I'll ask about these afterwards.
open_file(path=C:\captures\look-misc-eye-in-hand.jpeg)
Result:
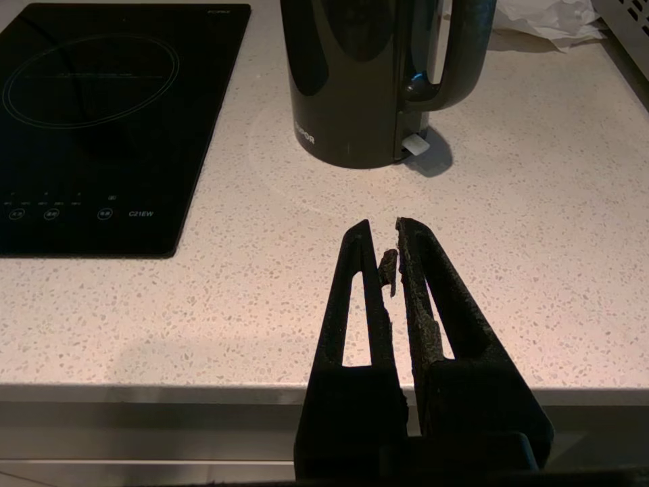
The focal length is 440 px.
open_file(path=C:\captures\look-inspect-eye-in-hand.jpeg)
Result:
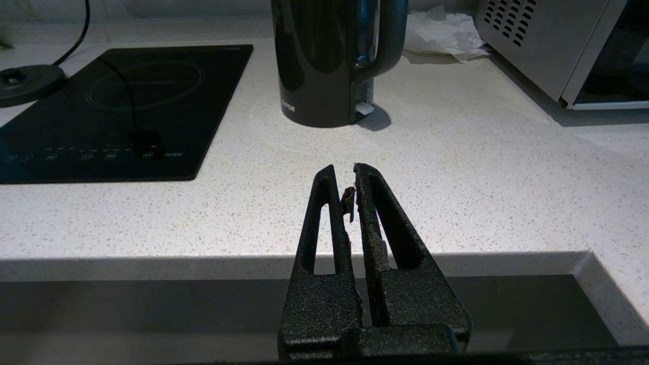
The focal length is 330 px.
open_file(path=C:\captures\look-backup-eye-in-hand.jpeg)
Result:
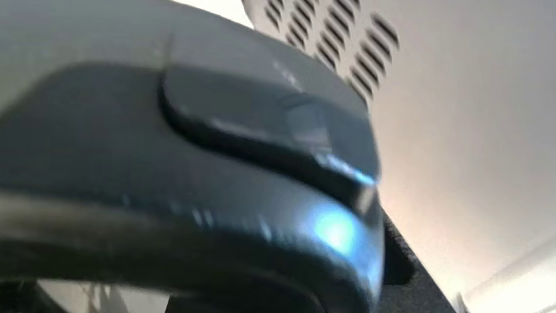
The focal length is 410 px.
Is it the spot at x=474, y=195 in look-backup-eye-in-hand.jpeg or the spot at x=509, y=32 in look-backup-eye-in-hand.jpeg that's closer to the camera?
The spot at x=509, y=32 in look-backup-eye-in-hand.jpeg.

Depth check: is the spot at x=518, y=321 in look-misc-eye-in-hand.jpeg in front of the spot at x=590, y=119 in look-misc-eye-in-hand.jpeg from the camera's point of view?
Yep.

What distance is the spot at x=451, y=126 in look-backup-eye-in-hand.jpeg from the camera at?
0.22 meters.

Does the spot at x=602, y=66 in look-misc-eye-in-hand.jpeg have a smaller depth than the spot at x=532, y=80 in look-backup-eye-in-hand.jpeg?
Nope.

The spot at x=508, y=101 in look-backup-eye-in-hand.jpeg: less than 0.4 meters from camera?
Yep.

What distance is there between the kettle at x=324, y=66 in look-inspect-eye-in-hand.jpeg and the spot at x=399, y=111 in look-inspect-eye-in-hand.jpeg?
0.13 meters.

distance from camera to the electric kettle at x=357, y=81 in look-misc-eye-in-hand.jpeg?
0.31 meters.

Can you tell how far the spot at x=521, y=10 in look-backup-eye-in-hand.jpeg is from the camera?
0.18 meters.

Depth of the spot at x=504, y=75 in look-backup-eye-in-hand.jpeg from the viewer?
0.19 meters.

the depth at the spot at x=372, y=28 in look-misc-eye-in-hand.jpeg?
0.28 meters.

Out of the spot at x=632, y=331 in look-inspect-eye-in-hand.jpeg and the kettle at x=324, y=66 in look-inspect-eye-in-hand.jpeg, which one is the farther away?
The kettle at x=324, y=66 in look-inspect-eye-in-hand.jpeg.

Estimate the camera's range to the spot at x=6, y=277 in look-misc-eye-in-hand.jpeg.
0.33 meters.

